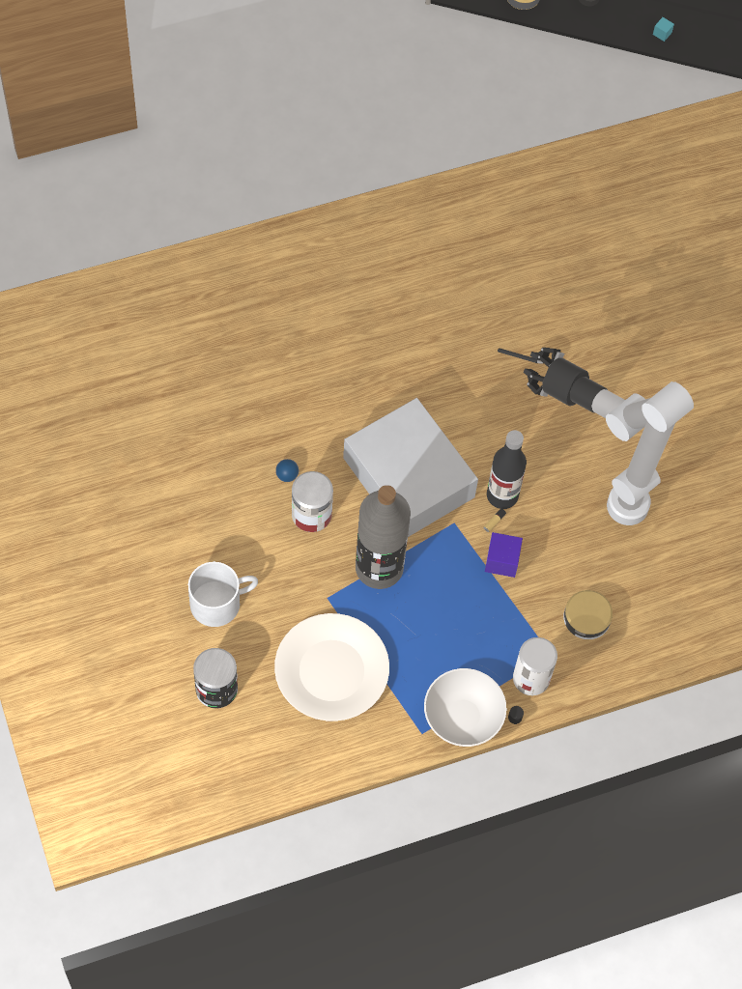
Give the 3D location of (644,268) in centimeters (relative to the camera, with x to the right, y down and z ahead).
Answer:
(53.5, -44.1, 416.8)

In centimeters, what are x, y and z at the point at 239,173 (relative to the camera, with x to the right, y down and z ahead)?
(-31.0, -75.6, 501.5)

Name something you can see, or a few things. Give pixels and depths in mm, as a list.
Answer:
- can (534,665): 3671 mm
- bottle (507,472): 3802 mm

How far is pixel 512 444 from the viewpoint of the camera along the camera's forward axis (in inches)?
146.90

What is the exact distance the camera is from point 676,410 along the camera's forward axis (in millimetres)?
3542

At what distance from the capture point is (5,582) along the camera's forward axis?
3.833 m

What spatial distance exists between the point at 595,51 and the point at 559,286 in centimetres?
127.3

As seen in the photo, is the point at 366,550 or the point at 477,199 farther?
the point at 477,199

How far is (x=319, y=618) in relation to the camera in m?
3.802

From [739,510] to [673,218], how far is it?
2.104ft

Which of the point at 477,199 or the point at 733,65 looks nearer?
the point at 477,199

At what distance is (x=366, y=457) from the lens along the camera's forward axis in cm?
387.9

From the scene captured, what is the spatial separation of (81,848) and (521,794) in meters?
1.104

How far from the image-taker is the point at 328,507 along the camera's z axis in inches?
150.96

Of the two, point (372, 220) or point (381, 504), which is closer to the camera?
point (381, 504)

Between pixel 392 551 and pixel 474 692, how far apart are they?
0.296 meters

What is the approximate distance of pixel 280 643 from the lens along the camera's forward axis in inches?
148.70

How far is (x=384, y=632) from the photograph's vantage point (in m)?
3.818
